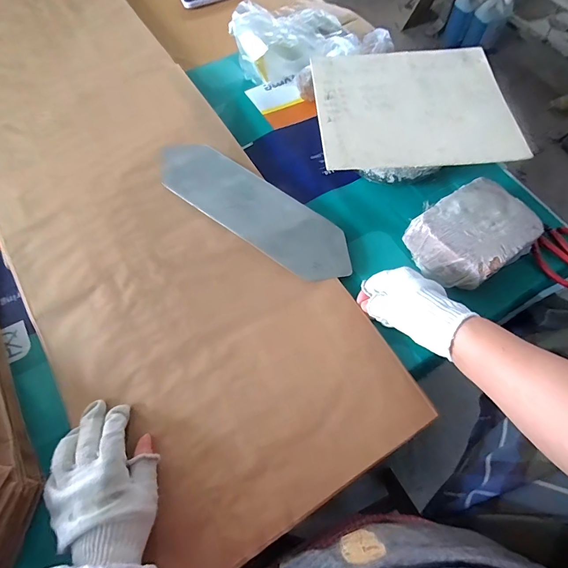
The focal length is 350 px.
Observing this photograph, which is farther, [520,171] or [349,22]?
[520,171]

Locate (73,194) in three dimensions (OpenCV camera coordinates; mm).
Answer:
(-306, -131, 515)

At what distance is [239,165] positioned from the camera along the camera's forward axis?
0.55 metres

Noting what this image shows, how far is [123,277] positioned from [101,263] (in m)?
0.04

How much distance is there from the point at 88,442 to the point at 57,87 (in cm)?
62.6

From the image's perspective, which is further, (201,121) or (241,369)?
(201,121)

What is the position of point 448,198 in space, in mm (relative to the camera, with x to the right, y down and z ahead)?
(223, -116, 480)

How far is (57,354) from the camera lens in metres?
0.43

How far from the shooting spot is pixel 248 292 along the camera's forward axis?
462 mm

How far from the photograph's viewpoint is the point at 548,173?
1.45m

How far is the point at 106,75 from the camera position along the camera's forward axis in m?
0.65

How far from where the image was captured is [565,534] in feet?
1.09

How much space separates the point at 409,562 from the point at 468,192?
43.1 centimetres

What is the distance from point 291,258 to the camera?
1.591 ft

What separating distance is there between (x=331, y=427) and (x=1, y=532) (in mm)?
338

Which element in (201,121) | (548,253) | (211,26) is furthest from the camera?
(211,26)

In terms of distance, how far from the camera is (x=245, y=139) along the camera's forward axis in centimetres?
61.4

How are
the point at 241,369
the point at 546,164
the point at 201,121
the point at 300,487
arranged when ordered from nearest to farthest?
1. the point at 300,487
2. the point at 241,369
3. the point at 201,121
4. the point at 546,164

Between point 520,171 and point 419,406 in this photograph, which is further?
point 520,171

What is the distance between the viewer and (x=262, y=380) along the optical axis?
0.42 meters

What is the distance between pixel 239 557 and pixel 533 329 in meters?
0.46

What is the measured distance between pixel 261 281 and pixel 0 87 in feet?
2.01

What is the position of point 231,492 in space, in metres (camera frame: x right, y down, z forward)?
(-0.055, 0.219, 0.371)
